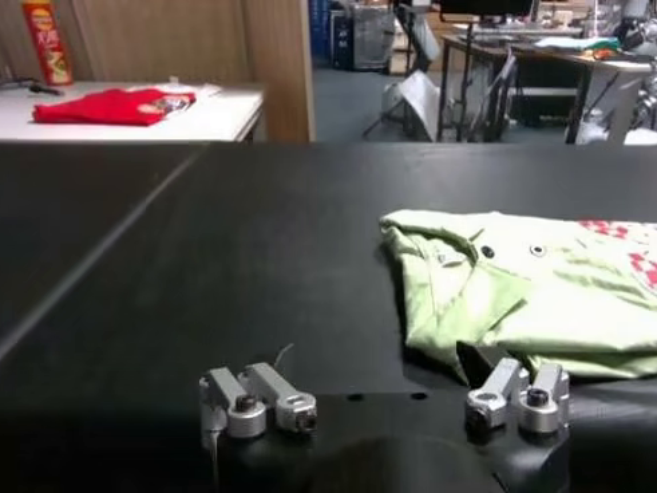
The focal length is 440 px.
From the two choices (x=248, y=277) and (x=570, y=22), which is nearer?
(x=248, y=277)

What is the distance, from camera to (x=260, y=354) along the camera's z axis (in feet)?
1.112

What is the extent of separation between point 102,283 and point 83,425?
0.169m

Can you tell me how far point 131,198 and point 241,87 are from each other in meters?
0.753

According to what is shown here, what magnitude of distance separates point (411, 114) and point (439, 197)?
10.778ft

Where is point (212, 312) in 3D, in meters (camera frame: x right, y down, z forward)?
(-0.099, 0.057, 0.385)

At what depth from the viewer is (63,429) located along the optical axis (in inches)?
11.35

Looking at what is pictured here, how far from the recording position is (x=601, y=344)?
285mm

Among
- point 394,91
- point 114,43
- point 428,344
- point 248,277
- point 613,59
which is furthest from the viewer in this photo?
point 394,91

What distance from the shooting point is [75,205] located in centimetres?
57.8

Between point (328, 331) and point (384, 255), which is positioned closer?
point (328, 331)

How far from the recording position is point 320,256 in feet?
1.497

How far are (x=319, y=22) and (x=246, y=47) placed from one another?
6422 millimetres

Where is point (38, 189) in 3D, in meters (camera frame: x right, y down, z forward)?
(-0.396, -0.078, 0.627)

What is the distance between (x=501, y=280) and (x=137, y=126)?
79.4cm

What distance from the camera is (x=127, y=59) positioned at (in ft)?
4.694

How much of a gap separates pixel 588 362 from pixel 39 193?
2.194ft

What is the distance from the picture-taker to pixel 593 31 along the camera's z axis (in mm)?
2046

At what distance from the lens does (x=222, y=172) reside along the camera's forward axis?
2.189ft

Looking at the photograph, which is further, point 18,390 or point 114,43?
point 114,43

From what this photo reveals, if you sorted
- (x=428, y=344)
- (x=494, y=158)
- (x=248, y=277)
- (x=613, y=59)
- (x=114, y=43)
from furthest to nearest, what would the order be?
(x=613, y=59)
(x=114, y=43)
(x=494, y=158)
(x=248, y=277)
(x=428, y=344)

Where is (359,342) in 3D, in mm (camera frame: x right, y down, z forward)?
(25, 75, 346)

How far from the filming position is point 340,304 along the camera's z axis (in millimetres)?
387
